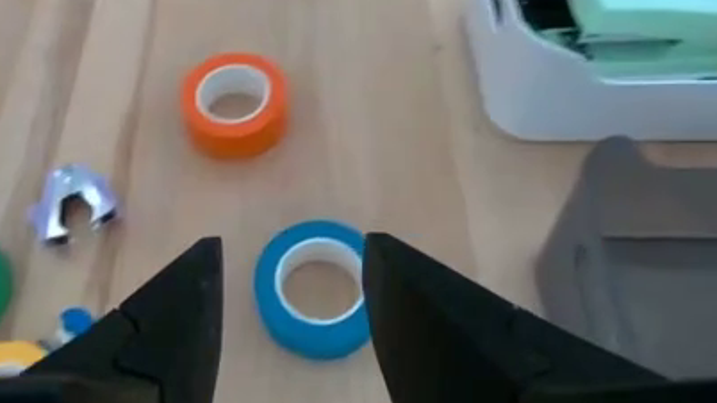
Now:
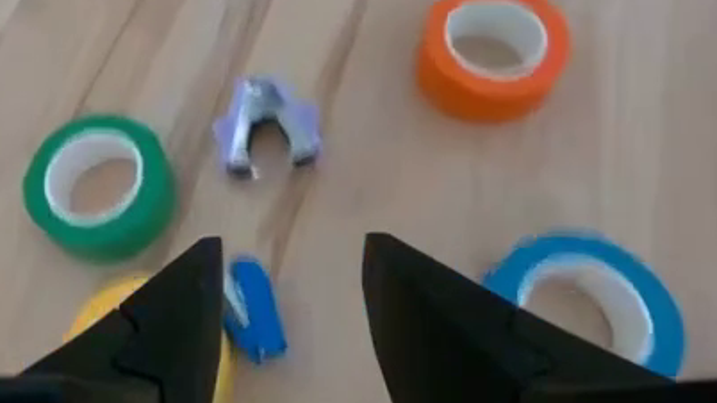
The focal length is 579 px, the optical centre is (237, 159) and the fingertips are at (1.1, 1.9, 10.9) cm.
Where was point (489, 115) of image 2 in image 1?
[244, 151]
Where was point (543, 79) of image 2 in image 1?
[272, 114]
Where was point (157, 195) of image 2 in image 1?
out of view
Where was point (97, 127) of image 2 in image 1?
out of view
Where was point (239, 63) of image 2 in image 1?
[50, 159]
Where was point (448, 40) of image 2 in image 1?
[199, 103]
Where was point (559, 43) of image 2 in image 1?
[278, 84]
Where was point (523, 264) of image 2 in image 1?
[277, 254]
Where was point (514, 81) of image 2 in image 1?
[251, 119]
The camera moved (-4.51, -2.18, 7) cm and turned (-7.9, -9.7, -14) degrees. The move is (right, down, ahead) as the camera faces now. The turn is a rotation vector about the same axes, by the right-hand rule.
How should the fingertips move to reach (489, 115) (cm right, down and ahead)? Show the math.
In image 1: (244, 151)
Lens distortion: small
With the camera's turn undone = (244, 151) rotated by (7.9, 9.7, 14) degrees = (355, 84)
Shift in x = 355 − 489 = -134 px
Pixels from centre = 355 − 237 = 118 px
Depth = (focal length × move right − pixels from centre × move ahead) ÷ shift = (579 × (-4.51) − 118 × 7) ÷ (-134) = (-2611.29 − 826) ÷ (-134) = -3437.29 ÷ (-134) = 25.7 cm
Right of the camera = (x − centre x) × depth ÷ focal length = (489 − 237) × 25.7 ÷ 579 = 11.2 cm
Down from the camera = (y − centre y) × depth ÷ focal length = (115 − 159) × 25.7 ÷ 579 = -2.0 cm
From the fingertips = (right, down, depth) − fingertips = (11.2, -2.0, 25.7) − (1.1, 1.9, 10.9) = (10.1, -3.9, 14.8) cm
Between the fingers? no
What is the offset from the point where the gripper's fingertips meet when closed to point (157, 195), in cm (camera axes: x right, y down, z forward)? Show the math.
In image 1: out of view, so can't triangulate
Depth ≈ 23.6 cm
Right of the camera = (x − centre x) × depth ÷ focal length = (157 − 237) × 23.6 ÷ 579 = -3.3 cm
Down from the camera = (y − centre y) × depth ÷ focal length = (195 − 159) × 23.6 ÷ 579 = 1.5 cm
From the fingertips = (right, down, depth) − fingertips = (-3.3, 1.5, 23.6) − (1.1, 1.9, 10.9) = (-4.4, -0.4, 12.7) cm
Between the fingers? no
